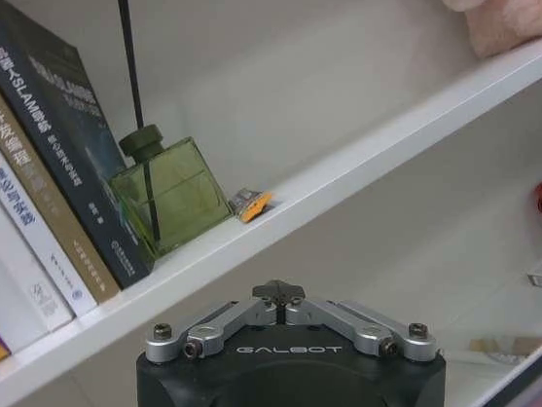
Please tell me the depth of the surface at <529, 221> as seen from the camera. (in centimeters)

65.9 cm

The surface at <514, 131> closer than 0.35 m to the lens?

no

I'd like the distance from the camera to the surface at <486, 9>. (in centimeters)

50.8 cm

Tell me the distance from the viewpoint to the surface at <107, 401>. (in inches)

18.3 in

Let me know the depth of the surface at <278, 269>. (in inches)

20.8 in

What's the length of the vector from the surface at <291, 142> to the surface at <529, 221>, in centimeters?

44.3 cm

